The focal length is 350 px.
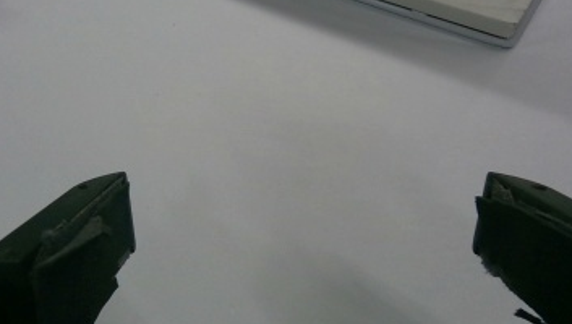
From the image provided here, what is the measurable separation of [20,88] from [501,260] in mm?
261

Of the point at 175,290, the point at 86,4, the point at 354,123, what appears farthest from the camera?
the point at 86,4

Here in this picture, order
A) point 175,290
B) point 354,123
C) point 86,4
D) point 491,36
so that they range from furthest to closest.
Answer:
point 86,4 > point 491,36 > point 354,123 > point 175,290

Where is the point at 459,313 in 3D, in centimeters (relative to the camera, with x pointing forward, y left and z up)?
(13.0, -6.3, -5.5)

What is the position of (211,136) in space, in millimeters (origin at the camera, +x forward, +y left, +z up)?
(184, 39, 13)

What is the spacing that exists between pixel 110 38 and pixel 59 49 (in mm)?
36

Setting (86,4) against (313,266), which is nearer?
(313,266)

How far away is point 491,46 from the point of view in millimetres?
219

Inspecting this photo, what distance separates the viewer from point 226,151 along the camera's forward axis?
17.8cm

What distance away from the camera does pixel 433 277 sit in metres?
0.138

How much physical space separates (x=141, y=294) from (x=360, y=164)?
11.1 centimetres

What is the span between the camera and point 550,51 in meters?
0.214

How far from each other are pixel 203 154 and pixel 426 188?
0.108 m

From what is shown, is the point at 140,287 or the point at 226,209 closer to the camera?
the point at 140,287

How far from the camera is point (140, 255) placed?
0.146 meters

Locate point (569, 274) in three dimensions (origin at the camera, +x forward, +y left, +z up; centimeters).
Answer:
(6.7, -5.2, -2.1)

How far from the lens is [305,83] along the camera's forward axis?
0.675ft

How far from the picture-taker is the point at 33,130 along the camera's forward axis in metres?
0.190

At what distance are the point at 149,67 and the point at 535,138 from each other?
0.219 metres

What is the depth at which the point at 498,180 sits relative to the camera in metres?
0.084

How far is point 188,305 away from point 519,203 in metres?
0.114

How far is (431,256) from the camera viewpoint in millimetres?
143
